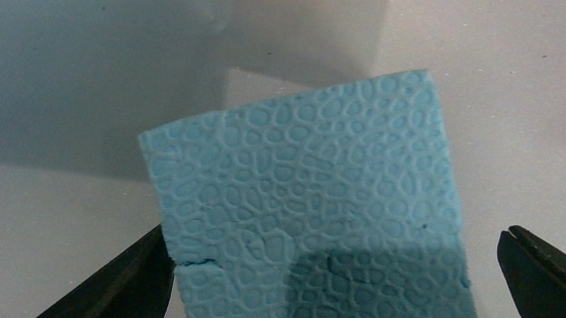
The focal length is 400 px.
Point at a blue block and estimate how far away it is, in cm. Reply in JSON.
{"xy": [304, 229], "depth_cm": 7.7}
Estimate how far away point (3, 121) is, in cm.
14.0
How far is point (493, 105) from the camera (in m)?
0.138
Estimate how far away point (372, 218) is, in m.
0.077
